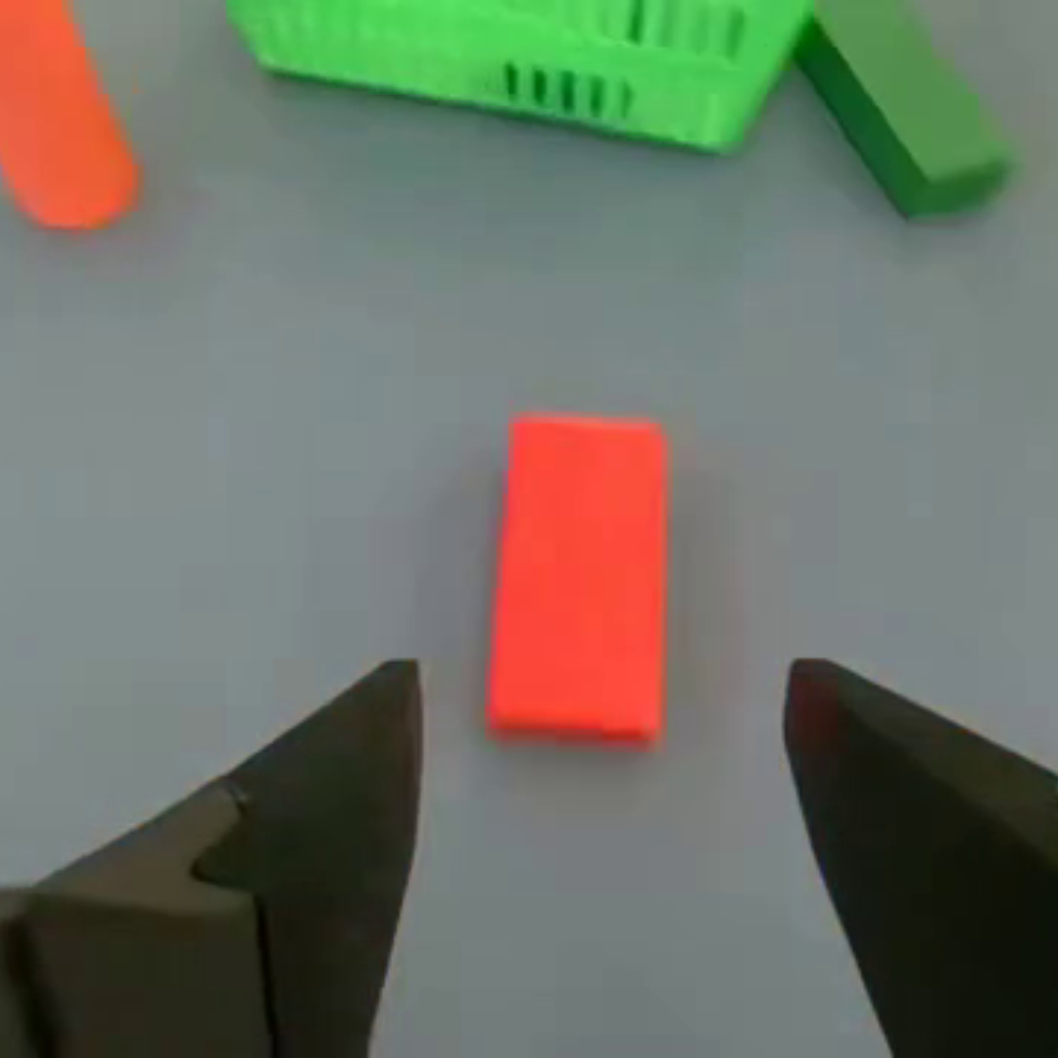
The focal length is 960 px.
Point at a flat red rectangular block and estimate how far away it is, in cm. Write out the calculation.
Location: (580, 574)
Opposite edges: (575, 738), (584, 417)
Span in the image = sqrt((584 - 575)^2 + (738 - 417)^2) = 321 px
Real span ≈ 6.0 cm
Distance from the camera = focal length * real span / span in the image = 960 * 6.0 / 321 = 17.9 cm
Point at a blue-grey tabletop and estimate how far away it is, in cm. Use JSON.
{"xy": [157, 468], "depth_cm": 19.8}
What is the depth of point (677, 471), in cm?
19.7
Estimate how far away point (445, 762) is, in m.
0.172
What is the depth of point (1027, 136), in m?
0.238
